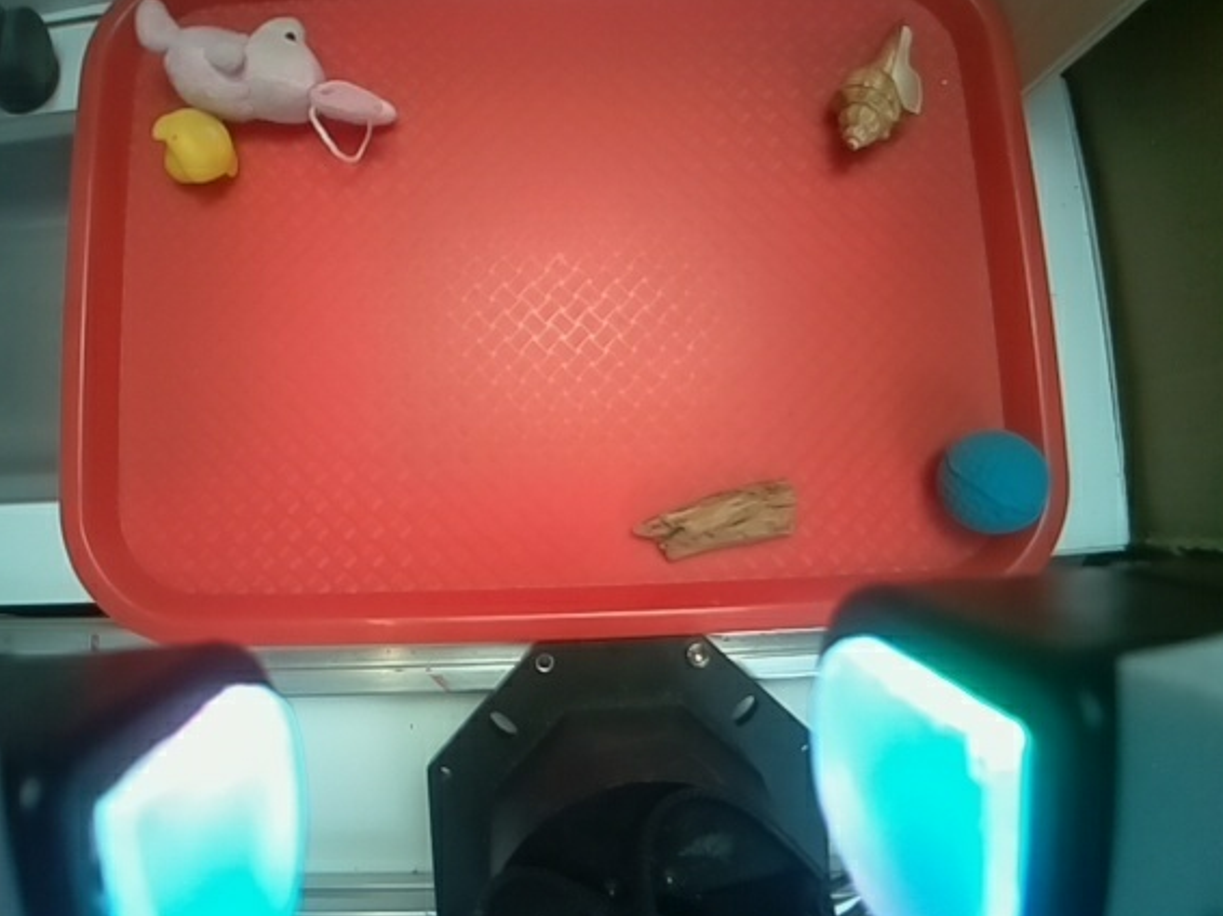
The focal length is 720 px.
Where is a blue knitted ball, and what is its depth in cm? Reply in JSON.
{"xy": [992, 478], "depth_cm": 31.3}
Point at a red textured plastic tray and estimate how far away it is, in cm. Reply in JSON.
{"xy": [558, 340], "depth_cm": 34.0}
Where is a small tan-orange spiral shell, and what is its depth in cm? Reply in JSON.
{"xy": [880, 89], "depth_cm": 33.0}
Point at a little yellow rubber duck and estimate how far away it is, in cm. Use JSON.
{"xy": [195, 143], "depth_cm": 32.8}
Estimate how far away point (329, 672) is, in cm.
33.3
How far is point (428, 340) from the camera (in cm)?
34.0
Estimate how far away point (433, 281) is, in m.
0.342
